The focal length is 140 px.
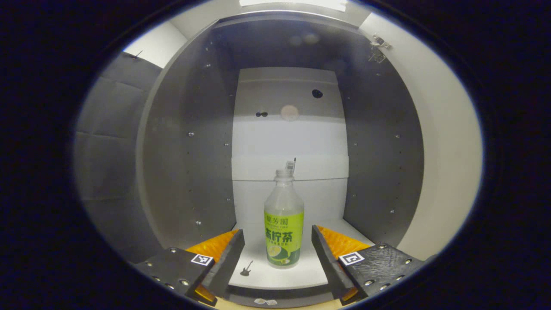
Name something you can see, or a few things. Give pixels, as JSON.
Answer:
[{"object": "green-labelled tea bottle", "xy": [283, 219]}, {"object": "pale cabinet shelf", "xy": [301, 275]}, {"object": "open cabinet", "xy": [189, 142]}]

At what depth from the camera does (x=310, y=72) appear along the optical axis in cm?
43.2

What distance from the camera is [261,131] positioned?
43.0cm

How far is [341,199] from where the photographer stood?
0.42 meters

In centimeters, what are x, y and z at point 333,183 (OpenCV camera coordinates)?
(19.8, 9.8, 42.4)

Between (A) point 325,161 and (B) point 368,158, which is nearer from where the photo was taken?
(B) point 368,158

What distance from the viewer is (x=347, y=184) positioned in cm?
42.1

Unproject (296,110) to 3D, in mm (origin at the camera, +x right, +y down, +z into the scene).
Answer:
(73, -175, 431)

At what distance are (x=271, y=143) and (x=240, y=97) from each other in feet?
0.72

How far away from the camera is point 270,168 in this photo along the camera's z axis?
0.42 m

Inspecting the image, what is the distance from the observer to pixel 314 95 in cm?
43.4

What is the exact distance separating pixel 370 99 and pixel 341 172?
0.28 m

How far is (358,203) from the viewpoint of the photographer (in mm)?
335

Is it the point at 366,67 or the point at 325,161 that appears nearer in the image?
the point at 366,67

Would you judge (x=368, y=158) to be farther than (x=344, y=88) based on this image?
No

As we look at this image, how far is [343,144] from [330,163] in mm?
93

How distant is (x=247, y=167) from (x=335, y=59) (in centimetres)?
52.8

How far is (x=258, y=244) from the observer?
0.915 ft
